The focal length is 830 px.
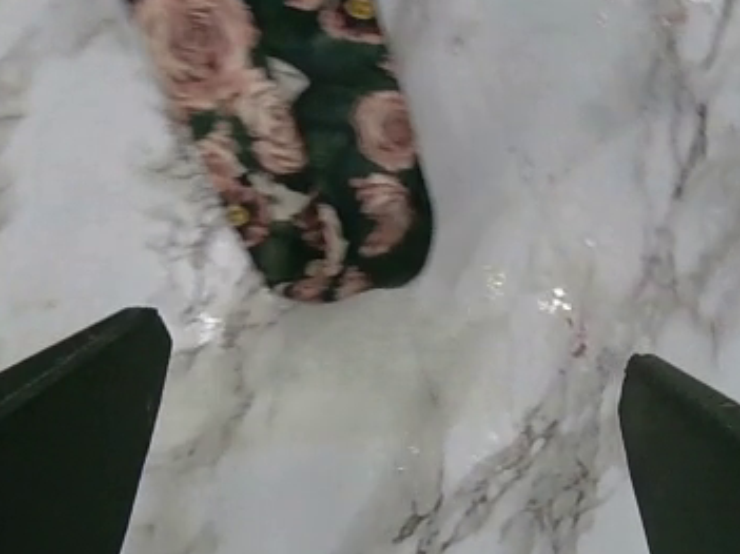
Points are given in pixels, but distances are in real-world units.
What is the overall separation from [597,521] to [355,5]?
0.19 meters

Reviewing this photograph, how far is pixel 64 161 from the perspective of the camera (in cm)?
26.5

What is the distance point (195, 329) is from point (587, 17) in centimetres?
15.9

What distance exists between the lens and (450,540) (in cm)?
29.0

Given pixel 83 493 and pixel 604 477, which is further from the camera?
pixel 604 477

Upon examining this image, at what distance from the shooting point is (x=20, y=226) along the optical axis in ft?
0.89

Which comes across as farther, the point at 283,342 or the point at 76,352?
the point at 283,342

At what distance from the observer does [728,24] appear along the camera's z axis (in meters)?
0.25

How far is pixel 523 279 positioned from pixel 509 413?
47mm

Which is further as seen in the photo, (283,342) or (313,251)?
(283,342)

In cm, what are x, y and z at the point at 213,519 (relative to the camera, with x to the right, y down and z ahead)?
(-5.4, 8.5, 29.2)

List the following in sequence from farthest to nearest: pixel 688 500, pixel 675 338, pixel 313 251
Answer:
pixel 675 338, pixel 313 251, pixel 688 500

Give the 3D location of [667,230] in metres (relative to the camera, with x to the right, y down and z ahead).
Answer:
(0.096, -0.015, 0.262)

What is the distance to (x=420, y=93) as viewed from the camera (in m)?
0.26

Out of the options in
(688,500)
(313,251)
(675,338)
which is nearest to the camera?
(688,500)

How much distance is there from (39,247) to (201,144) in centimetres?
6.6

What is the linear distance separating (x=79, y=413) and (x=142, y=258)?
157 millimetres

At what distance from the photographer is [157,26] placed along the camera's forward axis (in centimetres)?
24.9

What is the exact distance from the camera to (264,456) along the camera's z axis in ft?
0.94

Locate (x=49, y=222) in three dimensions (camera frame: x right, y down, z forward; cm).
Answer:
(-10.3, -1.8, 27.0)

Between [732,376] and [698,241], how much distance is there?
0.159 feet

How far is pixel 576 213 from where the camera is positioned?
0.26 m

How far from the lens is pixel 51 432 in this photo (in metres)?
0.11
